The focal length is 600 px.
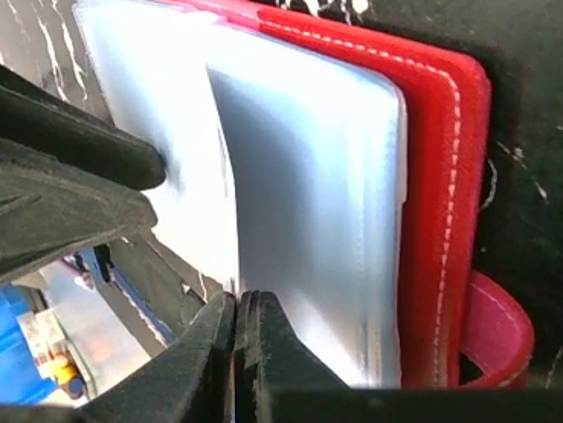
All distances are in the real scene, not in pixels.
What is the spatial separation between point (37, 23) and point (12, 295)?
2.299 feet

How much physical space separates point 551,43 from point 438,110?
0.063ft

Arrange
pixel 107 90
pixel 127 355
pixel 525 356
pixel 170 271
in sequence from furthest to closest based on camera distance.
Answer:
pixel 127 355 > pixel 170 271 > pixel 107 90 > pixel 525 356

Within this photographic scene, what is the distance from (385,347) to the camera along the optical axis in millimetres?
128

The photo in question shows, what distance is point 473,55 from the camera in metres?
0.10

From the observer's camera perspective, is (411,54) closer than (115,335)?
Yes

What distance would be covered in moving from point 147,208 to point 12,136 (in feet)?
0.17

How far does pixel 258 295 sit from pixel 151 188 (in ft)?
0.28

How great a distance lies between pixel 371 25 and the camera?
11.1 centimetres

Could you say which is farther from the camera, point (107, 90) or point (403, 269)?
point (107, 90)

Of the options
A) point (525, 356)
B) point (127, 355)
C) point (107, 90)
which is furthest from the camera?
point (127, 355)

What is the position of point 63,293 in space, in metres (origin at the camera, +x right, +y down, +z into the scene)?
(-0.245, 0.093, 0.667)

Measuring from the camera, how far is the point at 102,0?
0.18m

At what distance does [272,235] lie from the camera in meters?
0.15

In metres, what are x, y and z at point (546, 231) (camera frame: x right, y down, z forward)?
(0.043, 0.003, 0.097)

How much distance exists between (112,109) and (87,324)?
440mm

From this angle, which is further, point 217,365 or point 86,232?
point 86,232

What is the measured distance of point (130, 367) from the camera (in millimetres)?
492

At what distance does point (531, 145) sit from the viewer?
0.09m

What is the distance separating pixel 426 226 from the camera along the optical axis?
10.8 cm

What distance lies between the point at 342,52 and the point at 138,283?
0.899ft

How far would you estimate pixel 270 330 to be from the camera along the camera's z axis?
111 millimetres

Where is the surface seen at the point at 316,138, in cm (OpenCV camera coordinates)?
(0.7, -1.4, 11.9)
